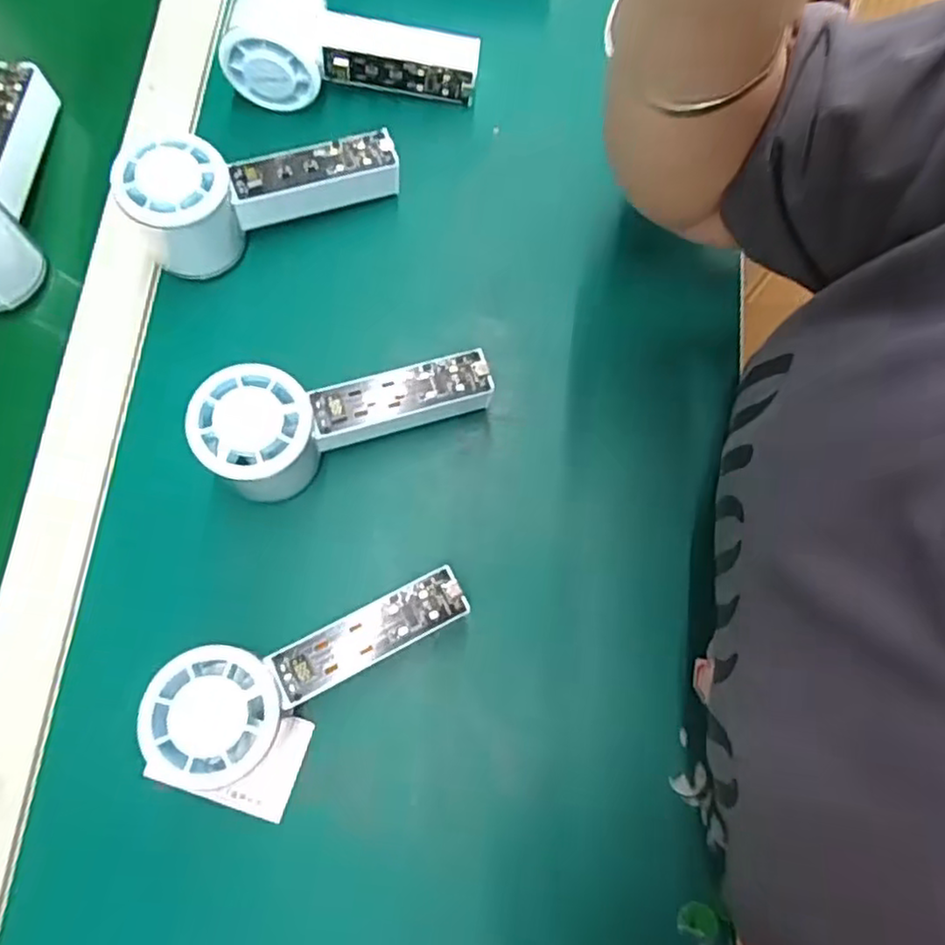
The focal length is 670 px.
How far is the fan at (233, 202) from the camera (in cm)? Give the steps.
Edges: (110, 193), (399, 186)
True span ≈ 16.6 cm
Apparent span = √((399 - 110)² + (193 - 186)²) = 289 px
Depth = focal length · true span / apparent span = 670 · 16.6 / 289 = 38.5 cm
